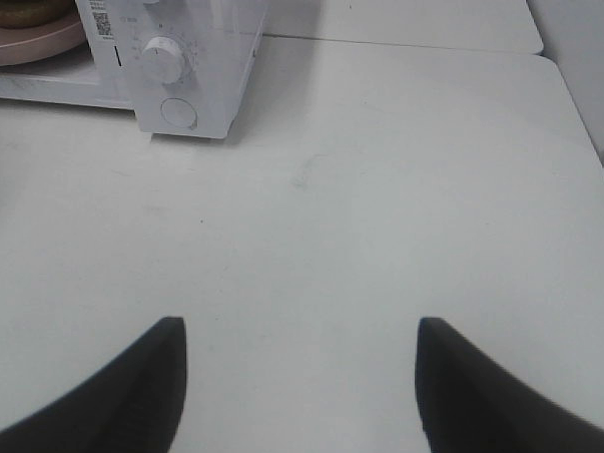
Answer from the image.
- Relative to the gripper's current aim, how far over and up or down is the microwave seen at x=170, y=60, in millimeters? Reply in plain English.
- To line the gripper up with the microwave seen at x=170, y=60, it should move 108 mm left and 46 mm up.
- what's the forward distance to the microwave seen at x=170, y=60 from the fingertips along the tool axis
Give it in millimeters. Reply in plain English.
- The axial distance from the jaws to the microwave seen at x=170, y=60 is 362 mm.
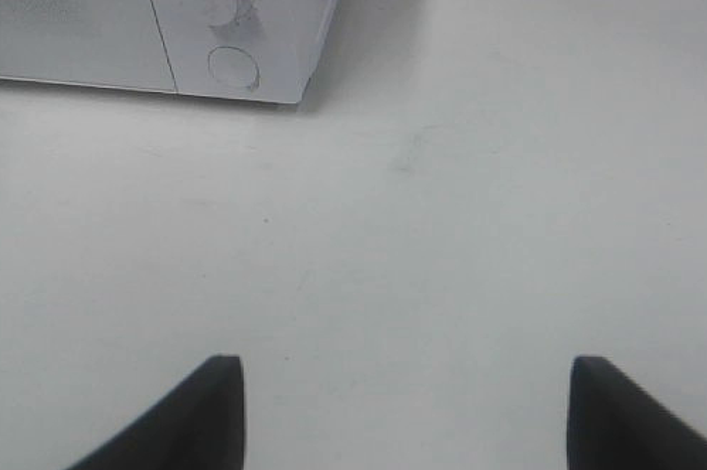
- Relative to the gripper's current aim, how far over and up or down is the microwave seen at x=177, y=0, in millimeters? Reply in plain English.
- To line the gripper up with the microwave seen at x=177, y=0, it should move 144 mm left and 40 mm up.
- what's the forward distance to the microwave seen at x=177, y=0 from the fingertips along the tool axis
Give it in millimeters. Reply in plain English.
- The axial distance from the jaws to the microwave seen at x=177, y=0 is 390 mm.
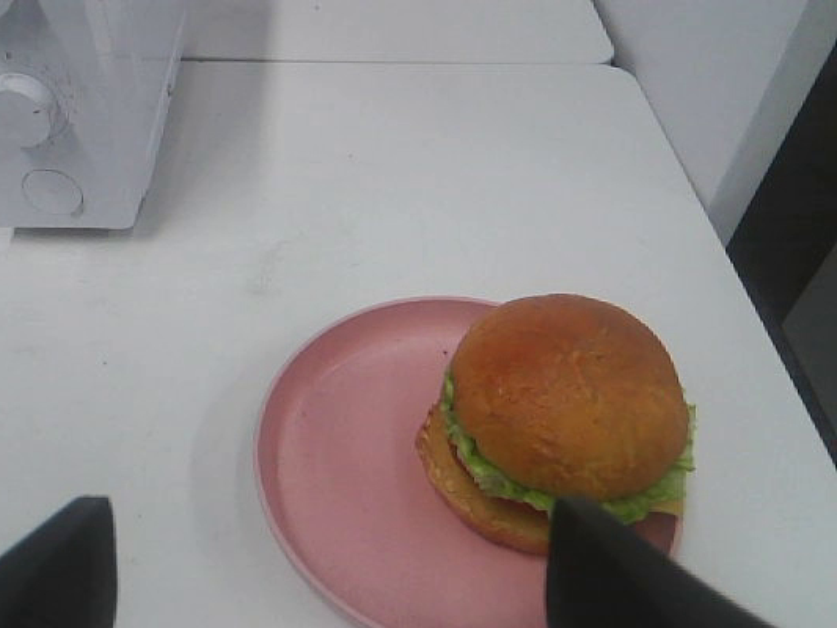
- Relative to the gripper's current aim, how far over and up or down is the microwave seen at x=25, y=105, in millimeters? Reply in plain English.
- To line the gripper up with the microwave seen at x=25, y=105, it should move 161 mm left and 41 mm up.
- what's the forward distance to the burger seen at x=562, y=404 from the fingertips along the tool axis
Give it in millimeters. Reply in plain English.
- The axial distance from the jaws to the burger seen at x=562, y=404 is 182 mm.
